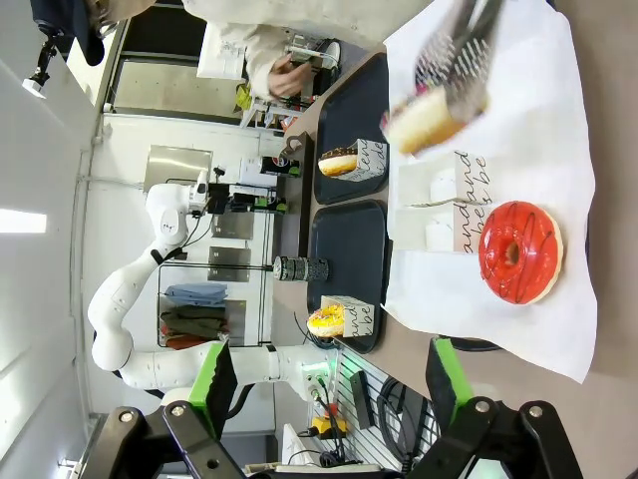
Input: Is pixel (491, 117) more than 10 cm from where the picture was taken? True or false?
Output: True
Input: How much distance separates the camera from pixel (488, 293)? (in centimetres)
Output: 35.1 cm
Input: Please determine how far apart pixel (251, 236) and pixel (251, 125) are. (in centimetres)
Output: 149.7 cm
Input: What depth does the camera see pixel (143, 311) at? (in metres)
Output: 4.332 m
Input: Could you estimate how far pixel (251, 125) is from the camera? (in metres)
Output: 4.619 m
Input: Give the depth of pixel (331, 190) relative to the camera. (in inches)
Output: 31.2 in
